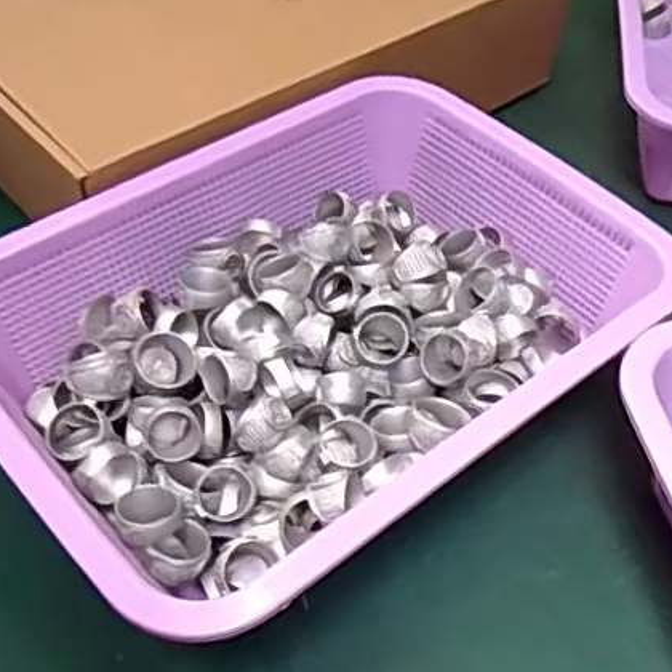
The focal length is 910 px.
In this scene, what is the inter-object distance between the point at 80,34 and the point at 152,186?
20.5 cm

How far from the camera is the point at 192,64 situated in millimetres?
616

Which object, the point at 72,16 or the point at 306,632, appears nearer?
the point at 306,632

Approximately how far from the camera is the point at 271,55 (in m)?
0.61

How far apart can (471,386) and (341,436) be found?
6.8cm

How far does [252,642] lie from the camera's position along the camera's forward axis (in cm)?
36.7

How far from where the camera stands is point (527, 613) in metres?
0.38

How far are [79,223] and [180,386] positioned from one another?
8.9 cm

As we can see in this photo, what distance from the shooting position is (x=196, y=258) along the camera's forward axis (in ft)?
1.51

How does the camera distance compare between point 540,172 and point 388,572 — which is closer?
point 388,572

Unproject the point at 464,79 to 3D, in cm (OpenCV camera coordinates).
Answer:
(8.4, -16.5, 59.9)

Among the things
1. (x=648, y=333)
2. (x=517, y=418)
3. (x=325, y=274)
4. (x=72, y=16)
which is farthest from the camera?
(x=72, y=16)

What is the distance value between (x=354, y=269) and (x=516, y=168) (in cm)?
10.8

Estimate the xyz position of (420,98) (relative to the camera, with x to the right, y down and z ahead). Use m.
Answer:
(0.046, -0.129, 0.507)

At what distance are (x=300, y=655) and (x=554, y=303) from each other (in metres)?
0.21

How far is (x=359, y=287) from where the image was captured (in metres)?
0.45

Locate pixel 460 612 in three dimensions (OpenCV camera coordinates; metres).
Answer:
(0.053, 0.118, 0.380)

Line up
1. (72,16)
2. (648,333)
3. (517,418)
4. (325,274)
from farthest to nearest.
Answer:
(72,16)
(325,274)
(648,333)
(517,418)

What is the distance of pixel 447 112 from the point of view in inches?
19.81

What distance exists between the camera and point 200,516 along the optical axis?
37.2 cm

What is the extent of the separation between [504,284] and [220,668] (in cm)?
22.1

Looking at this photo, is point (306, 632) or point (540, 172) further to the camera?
point (540, 172)

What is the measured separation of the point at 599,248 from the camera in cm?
45.6
